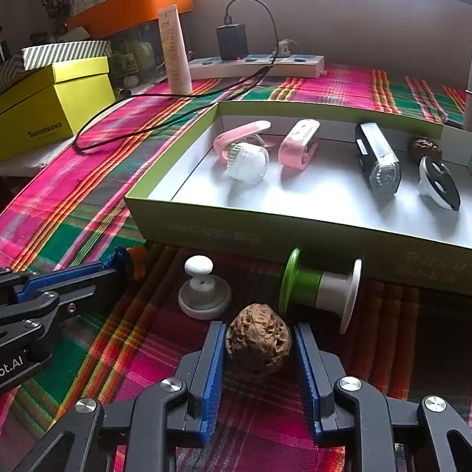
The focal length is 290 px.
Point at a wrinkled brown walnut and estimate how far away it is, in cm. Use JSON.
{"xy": [257, 339], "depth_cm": 10.3}
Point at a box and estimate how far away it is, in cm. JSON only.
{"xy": [458, 255], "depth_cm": 10.9}
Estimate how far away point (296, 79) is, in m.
0.364
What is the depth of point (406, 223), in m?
0.164
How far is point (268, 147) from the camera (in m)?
0.221
